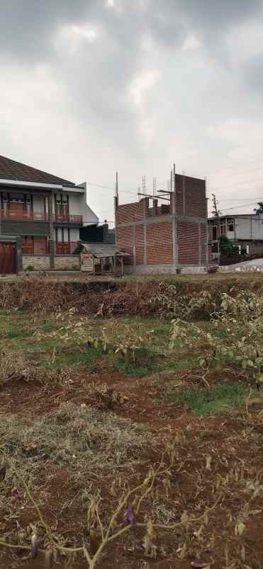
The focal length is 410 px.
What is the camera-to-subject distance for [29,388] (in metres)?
5.08

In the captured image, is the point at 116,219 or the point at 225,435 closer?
the point at 225,435

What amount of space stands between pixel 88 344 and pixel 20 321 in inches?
173

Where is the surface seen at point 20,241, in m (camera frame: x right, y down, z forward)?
(-8.18, -3.17, 30.62)

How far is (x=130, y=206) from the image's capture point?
33375 mm

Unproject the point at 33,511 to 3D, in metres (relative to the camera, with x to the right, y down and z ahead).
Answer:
(-0.60, 1.40, 2.54)

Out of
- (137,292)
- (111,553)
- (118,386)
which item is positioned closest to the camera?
(111,553)

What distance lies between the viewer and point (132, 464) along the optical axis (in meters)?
3.05

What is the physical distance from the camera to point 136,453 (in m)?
3.21

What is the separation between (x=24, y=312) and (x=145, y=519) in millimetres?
10524

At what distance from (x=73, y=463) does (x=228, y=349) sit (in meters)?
2.68

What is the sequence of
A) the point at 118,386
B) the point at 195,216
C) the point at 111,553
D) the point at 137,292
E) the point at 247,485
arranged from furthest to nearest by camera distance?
the point at 195,216 → the point at 137,292 → the point at 118,386 → the point at 247,485 → the point at 111,553

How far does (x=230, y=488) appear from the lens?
8.86ft

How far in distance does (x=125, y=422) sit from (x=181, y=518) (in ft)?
5.11

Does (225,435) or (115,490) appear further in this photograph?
(225,435)

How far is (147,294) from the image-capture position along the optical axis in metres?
11.4

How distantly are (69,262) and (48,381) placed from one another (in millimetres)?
30506

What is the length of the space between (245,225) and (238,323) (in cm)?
4299

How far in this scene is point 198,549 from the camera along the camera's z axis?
217 centimetres

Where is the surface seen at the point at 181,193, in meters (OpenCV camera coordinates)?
(3.62, -6.64, 30.19)

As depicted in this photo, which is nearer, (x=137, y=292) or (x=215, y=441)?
(x=215, y=441)

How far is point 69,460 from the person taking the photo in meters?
3.16

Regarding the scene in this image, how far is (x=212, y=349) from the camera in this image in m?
6.41
